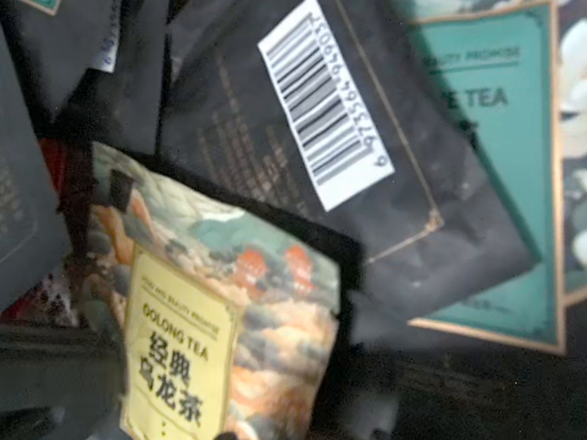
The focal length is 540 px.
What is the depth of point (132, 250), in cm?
12.6
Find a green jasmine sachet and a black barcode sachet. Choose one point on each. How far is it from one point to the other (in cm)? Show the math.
Green jasmine sachet: pixel (570, 117), depth ≈ 8.4 cm
Black barcode sachet: pixel (324, 117), depth ≈ 10.0 cm
Gap across the image ≈ 3.7 cm
Depth gap = 10.0 − 8.4 = 1.6 cm
Straight-line distance = √(gap across the image² + depth gap²) = √(3.7² + 1.6²) = 4.0 cm
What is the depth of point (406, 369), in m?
0.097
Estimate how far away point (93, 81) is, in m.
0.134
